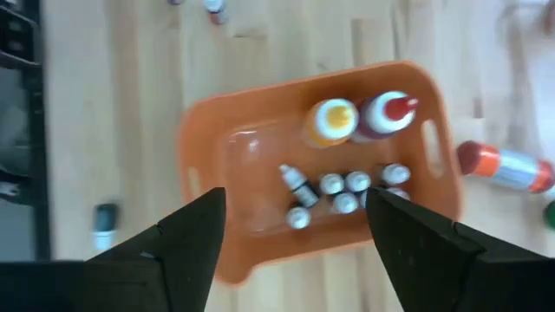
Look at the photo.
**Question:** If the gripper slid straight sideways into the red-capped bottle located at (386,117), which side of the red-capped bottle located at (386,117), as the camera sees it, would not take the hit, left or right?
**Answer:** right

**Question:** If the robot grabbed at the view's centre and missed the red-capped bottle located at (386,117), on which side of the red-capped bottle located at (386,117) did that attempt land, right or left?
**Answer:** left

